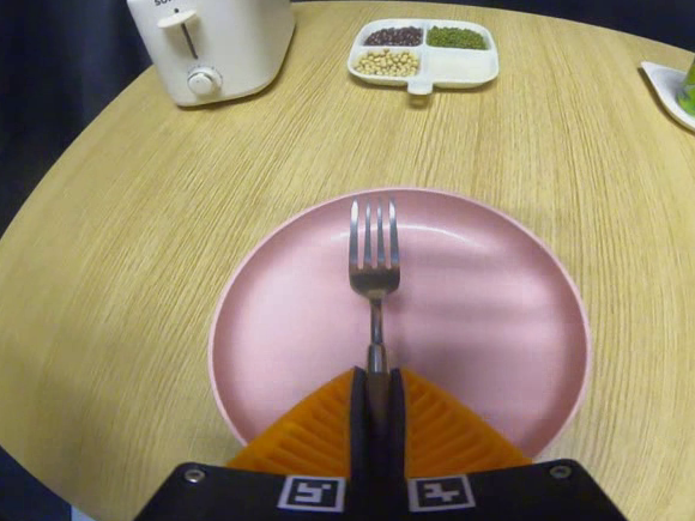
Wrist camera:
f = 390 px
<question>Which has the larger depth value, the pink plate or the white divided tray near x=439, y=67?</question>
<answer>white divided tray</answer>
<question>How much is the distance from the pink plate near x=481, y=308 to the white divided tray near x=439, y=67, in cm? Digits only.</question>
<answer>28.2</answer>
